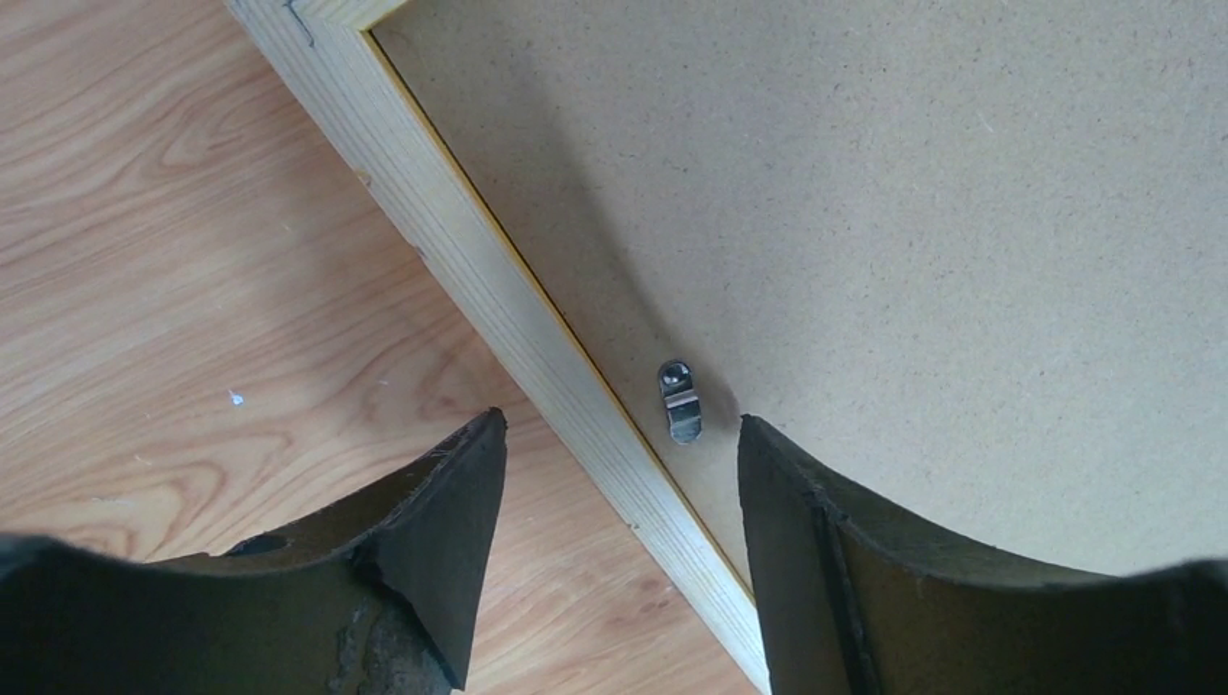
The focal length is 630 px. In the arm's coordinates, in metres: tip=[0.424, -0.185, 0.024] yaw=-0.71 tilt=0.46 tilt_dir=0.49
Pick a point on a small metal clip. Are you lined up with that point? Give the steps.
Small metal clip: at (675, 382)
Going straight down, the gripper lands at: (614, 410)
Error right in the picture ~ 0.014 m
Error up in the picture ~ 0.007 m
Picture right, in the arm's axes = (cos(yaw), sin(yaw)) = (cos(-0.71), sin(-0.71)) = (0.758, -0.652)
Picture up, in the arm's axes = (-sin(yaw), cos(yaw)) = (0.652, 0.758)
Move = error right * picture right + error up * picture up = 0.014 * (0.758, -0.652) + 0.007 * (0.652, 0.758) = (0.015, -0.004) m
Goal = tip + move = (0.424, -0.185) + (0.015, -0.004) = (0.439, -0.189) m
Length of the move = sqrt(0.015**2 + (-0.004)**2) = 0.016 m
Lined up (within 0.02 m)? 0.016 < 0.02, so yes
